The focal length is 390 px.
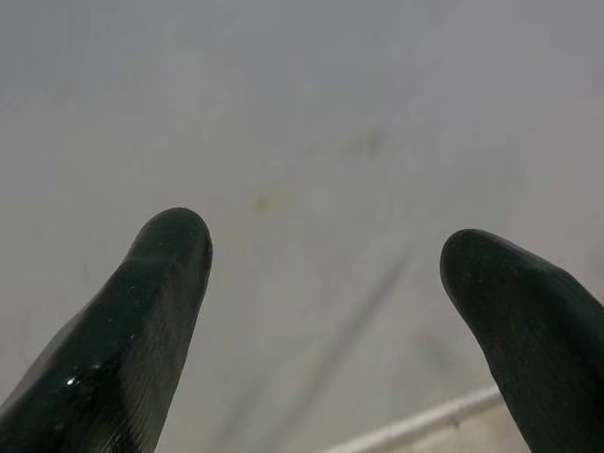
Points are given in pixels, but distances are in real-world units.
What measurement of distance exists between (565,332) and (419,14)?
193 mm

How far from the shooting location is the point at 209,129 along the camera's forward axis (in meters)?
0.208

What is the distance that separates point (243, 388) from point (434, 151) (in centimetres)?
30.4

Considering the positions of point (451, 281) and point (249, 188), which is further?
point (249, 188)

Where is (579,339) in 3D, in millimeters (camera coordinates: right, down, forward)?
(44, 18, 60)

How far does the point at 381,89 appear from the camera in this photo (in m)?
0.228

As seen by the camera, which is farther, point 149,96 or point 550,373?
point 149,96

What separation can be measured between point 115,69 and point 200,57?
0.038 meters

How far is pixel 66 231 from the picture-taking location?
220mm

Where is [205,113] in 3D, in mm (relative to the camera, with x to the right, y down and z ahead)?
(-50, -58, 202)

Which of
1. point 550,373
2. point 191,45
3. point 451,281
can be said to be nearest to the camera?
point 550,373

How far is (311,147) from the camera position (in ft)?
0.784

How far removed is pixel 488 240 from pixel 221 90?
0.152 m

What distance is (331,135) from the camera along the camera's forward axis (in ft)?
0.781

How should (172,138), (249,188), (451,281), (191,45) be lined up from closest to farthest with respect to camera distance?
(451,281) < (191,45) < (172,138) < (249,188)

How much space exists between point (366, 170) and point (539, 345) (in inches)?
8.27

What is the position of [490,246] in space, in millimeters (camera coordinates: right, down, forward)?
(44, 5, 90)

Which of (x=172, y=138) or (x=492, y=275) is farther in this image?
(x=172, y=138)

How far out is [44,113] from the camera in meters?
0.177

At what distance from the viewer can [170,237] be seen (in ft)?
0.276

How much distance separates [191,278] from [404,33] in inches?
7.40

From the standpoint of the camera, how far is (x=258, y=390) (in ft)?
1.394

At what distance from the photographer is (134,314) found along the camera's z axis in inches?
2.42
